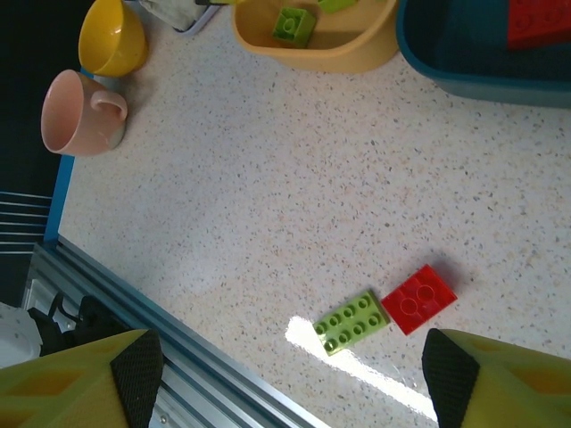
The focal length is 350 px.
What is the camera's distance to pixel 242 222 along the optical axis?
38.5cm

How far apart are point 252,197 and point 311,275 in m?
0.11

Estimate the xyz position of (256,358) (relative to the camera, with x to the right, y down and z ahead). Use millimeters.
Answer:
(-31, 146, 361)

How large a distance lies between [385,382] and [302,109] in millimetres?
264

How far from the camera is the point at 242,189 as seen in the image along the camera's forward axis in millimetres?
389

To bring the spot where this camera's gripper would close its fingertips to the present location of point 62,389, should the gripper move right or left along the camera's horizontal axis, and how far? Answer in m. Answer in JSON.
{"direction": "left", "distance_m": 0.045}

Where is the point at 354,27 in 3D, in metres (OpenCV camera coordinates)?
(0.064, -0.179, 0.325)

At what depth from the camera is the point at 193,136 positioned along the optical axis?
440 millimetres

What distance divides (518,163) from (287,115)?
213mm

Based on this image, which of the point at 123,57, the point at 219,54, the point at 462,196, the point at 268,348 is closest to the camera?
the point at 462,196

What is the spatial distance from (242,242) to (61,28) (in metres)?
0.53

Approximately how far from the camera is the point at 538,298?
237 mm

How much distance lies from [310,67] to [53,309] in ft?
1.49

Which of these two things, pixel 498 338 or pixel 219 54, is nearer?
pixel 498 338

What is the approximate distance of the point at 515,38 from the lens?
0.782ft

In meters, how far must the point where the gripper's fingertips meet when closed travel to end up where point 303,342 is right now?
0.26

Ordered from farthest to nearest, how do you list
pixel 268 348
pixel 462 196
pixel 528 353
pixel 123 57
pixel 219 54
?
pixel 123 57 > pixel 219 54 > pixel 268 348 > pixel 462 196 > pixel 528 353

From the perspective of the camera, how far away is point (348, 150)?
323 millimetres

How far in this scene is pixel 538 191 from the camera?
242mm

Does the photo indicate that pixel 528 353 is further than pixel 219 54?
No

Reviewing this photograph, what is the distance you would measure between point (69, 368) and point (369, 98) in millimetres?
306

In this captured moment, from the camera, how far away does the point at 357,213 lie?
31.3 centimetres

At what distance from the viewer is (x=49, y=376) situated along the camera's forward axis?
6.9cm

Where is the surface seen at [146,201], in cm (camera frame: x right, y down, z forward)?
(-19.3, -2.2, 48.1)

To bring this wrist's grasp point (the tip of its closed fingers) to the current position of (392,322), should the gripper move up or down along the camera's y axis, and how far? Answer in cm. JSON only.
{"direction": "down", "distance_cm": 5.2}

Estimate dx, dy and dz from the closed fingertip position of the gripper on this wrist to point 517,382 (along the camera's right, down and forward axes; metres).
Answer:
(0.041, -0.004, -0.029)

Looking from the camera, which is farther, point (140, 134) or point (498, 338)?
point (140, 134)
